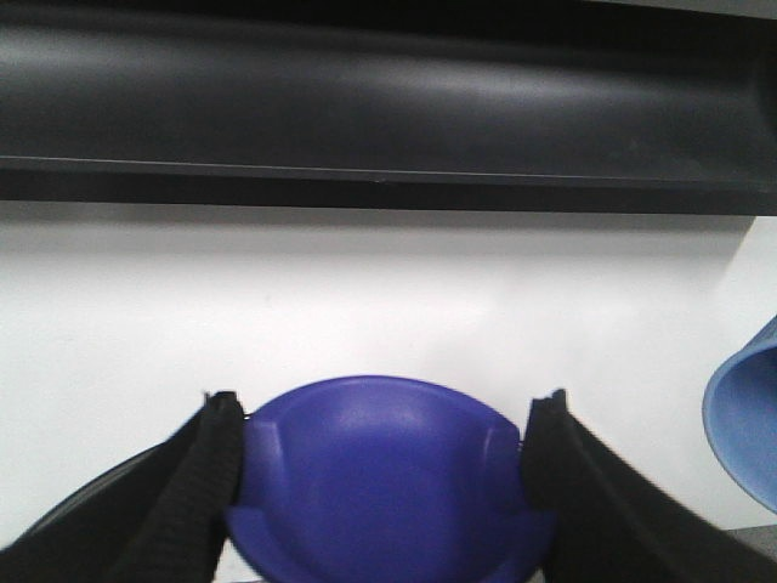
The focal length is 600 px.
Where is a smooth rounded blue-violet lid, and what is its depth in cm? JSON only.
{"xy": [381, 479], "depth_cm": 11.9}
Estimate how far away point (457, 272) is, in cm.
43.1
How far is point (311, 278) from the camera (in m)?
0.412
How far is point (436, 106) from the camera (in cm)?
35.4
